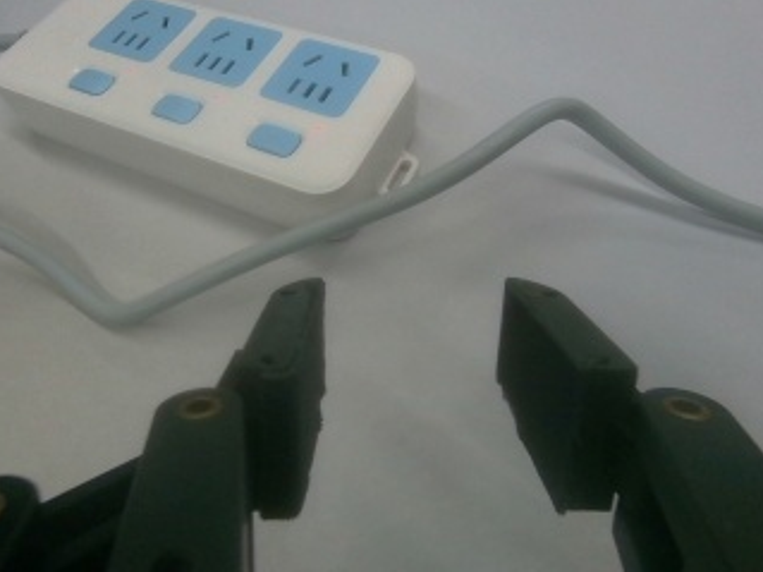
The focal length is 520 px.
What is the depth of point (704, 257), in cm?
17.6
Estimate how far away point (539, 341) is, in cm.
8.2
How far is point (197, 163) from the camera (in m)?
0.18
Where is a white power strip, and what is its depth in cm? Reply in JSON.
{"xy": [254, 111], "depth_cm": 18.4}
